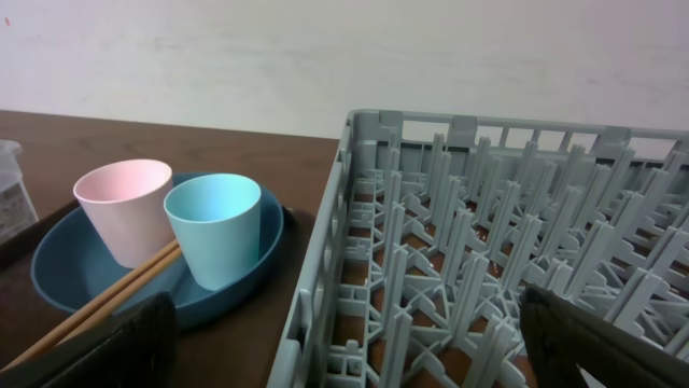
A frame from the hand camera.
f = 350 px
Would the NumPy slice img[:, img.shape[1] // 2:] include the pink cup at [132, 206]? no
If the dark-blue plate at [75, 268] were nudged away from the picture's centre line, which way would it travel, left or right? left
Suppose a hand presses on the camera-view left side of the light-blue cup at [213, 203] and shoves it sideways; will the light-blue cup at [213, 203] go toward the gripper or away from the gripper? toward the gripper
